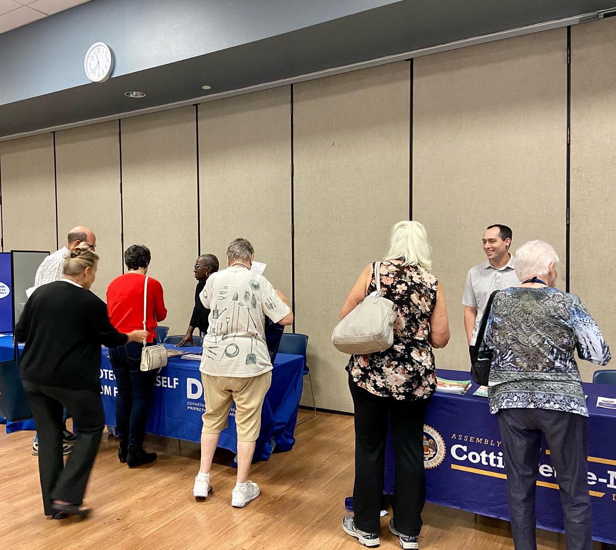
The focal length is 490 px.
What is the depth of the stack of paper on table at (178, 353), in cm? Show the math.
Endpoints: (167, 355), (187, 352)
Real size ≈ 16.9 cm
Apparent size = √((187 − 167)² + (355 − 352)²) = 20 px
Depth = focal length × real size / apparent size = 490 × 16.9 / 20 = 414.1 cm
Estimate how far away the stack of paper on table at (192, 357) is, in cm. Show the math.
Endpoints: (181, 355), (201, 357)
Real size ≈ 16.0 cm
Apparent size = √((201 − 181)² + (357 − 355)²) = 20 px
Depth = focal length × real size / apparent size = 490 × 16.0 / 20 = 392.0 cm
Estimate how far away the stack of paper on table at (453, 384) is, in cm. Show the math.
Endpoints: (436, 384), (470, 387)
Real size ≈ 18.7 cm
Apparent size = √((470 − 436)² + (387 − 384)²) = 34 px
Depth = focal length × real size / apparent size = 490 × 18.7 / 34 = 269.5 cm
